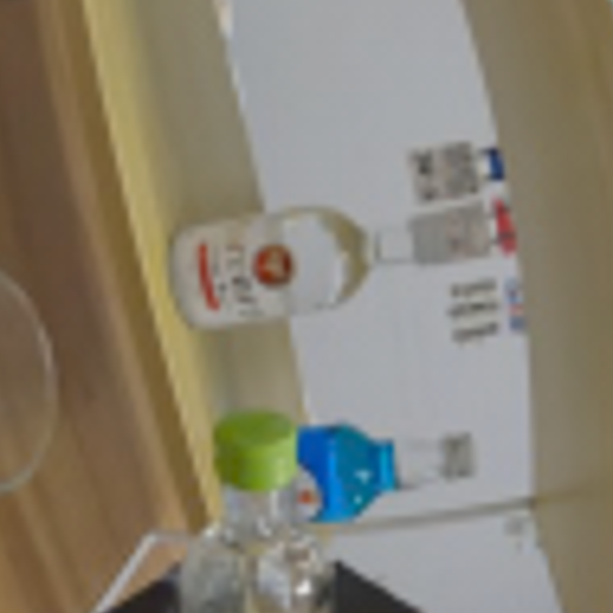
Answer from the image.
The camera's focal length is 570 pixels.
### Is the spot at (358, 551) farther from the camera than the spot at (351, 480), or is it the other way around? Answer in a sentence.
The spot at (358, 551), it's more distant.

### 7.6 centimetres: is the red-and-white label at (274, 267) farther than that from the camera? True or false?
True

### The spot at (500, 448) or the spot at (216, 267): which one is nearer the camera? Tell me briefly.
Going with the spot at (216, 267).

